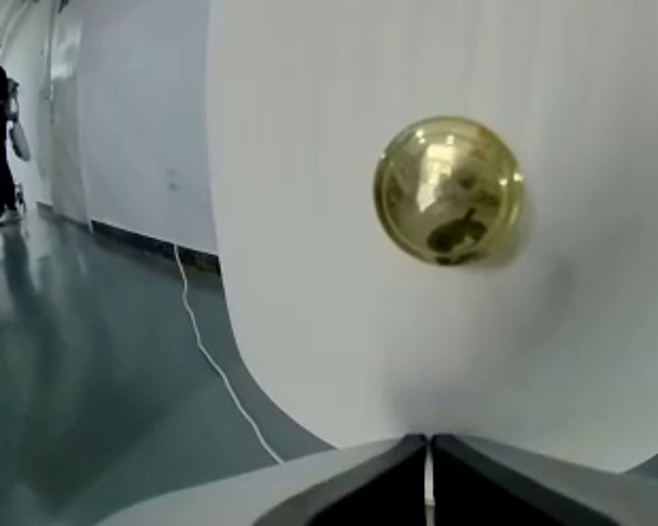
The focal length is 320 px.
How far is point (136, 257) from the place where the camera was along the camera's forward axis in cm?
169.6

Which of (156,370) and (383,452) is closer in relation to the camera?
(383,452)

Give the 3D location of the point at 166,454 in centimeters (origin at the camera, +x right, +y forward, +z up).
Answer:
(-38.7, 66.3, -41.3)

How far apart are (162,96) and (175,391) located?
1277 millimetres

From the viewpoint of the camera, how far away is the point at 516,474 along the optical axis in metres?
0.06

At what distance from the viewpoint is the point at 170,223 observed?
1609mm

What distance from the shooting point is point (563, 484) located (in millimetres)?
52

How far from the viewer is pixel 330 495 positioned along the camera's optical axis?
0.220 ft

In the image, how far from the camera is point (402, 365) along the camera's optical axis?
0.10m

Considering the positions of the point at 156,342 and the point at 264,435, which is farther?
the point at 156,342

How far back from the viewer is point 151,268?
1.56 m

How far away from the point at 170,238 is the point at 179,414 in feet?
3.54

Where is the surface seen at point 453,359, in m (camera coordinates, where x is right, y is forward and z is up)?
(0.039, 0.096, -0.032)

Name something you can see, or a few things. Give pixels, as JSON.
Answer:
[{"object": "knob", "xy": [451, 189]}]

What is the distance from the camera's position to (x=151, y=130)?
1.52m

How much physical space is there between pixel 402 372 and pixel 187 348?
3.407 ft

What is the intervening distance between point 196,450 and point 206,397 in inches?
6.27

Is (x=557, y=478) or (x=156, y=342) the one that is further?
(x=156, y=342)
